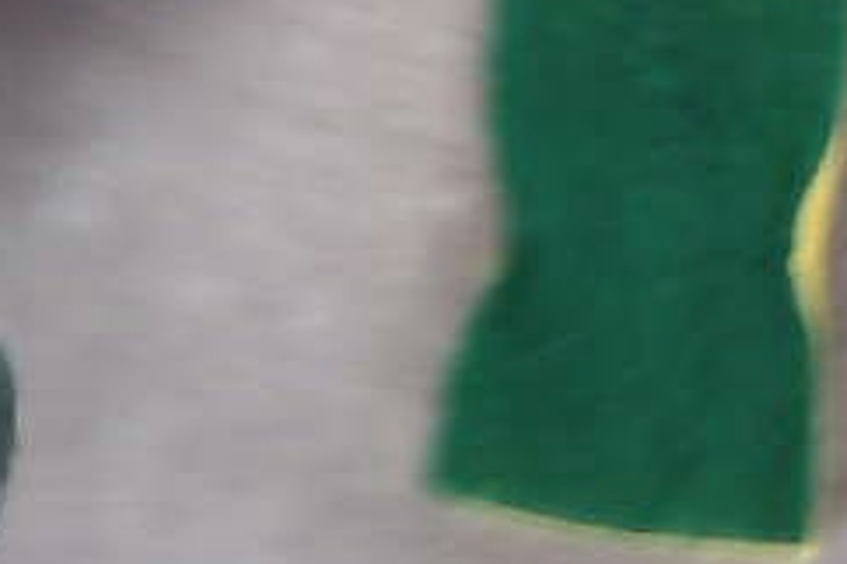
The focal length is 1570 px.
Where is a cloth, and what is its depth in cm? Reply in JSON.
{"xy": [645, 253], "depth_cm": 27.3}
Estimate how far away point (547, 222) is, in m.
0.282
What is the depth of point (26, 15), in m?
0.351
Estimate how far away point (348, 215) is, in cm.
32.3
